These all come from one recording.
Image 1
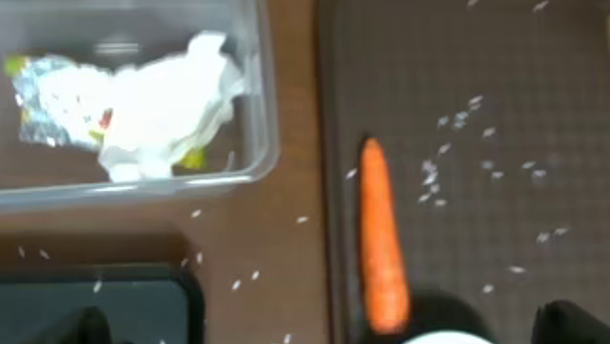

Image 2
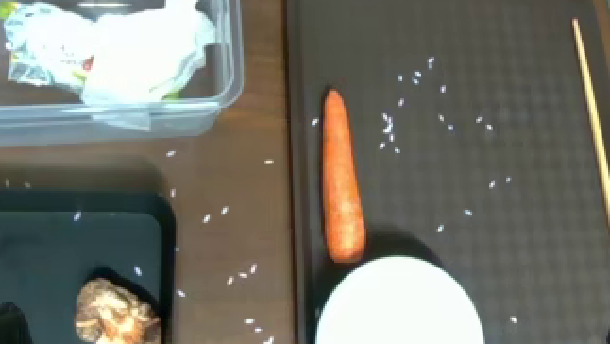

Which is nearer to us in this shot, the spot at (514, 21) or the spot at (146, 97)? the spot at (146, 97)
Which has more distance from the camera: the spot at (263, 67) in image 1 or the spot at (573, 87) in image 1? the spot at (573, 87) in image 1
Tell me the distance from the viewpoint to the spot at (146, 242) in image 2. 45.3 centimeters
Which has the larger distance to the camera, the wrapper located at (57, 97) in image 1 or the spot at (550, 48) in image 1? the spot at (550, 48) in image 1
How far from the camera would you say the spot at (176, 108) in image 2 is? 39.9 centimeters
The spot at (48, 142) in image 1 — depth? 42.6 centimeters
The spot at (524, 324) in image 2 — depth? 49.4 centimeters
